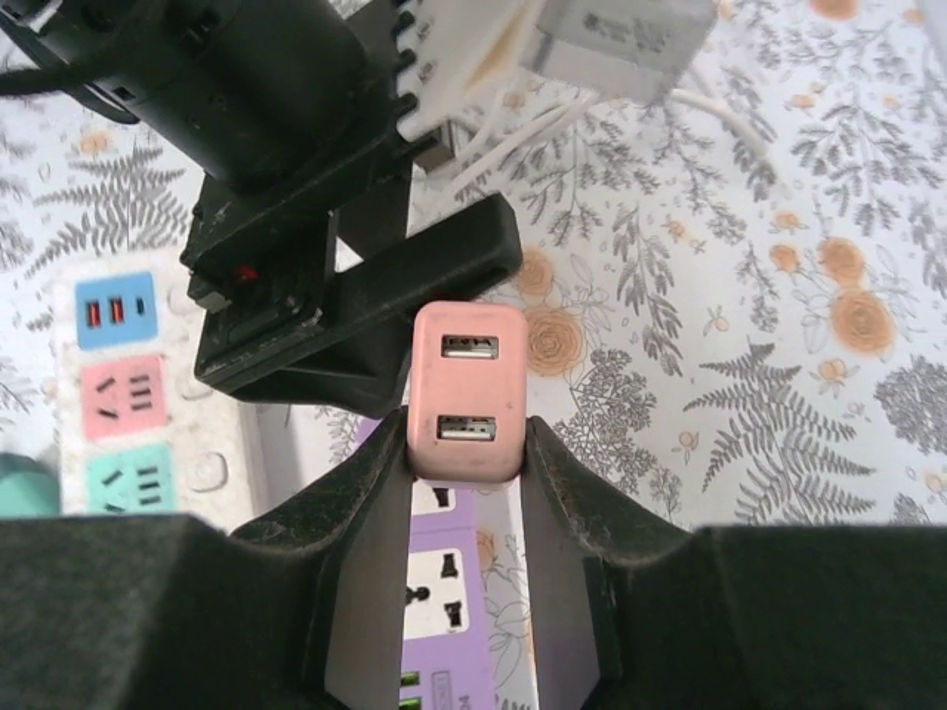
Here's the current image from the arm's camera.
If you slide a card upward over the picture from the bottom, which of the purple power strip or the pink plug disappears later?
[A] the pink plug [B] the purple power strip
[A]
Does moving the grey box @ 622,36 to the image centre require increasing its x-coordinate?
[A] yes [B] no
[B]
Under the rule 'ignore the purple power strip unless it is the nearer of it and the pink plug to the lens', is the purple power strip ignored?
[A] no [B] yes
[B]
Would `dist(the pink plug) < dist(the purple power strip)` evaluate to true, with dist measured from the camera?
[A] yes [B] no
[A]
